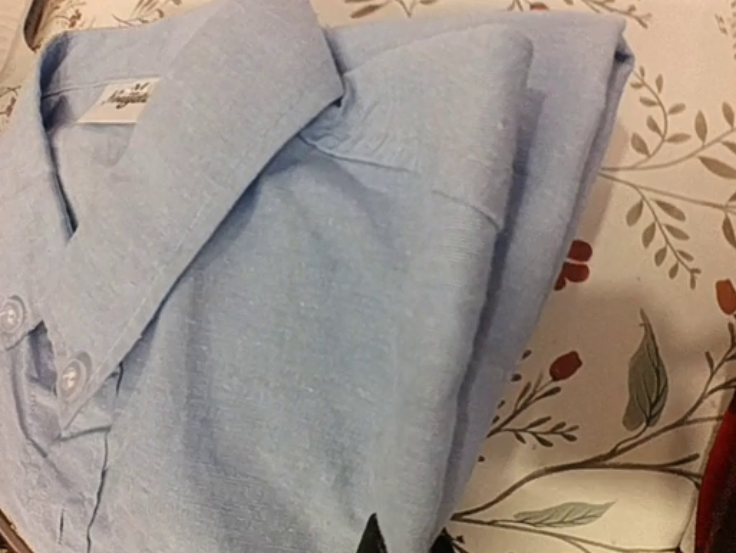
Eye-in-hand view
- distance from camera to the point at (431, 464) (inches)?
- I'd estimate 3.0 inches.
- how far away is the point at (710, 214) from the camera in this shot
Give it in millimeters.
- Depth: 107 millimeters.
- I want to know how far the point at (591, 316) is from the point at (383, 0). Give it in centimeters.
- Straight line: 12.3 centimeters.
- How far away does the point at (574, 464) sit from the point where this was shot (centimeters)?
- 12.2 centimeters or so.
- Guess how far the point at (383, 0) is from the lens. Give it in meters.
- The point at (383, 0) sits about 0.150 meters away.
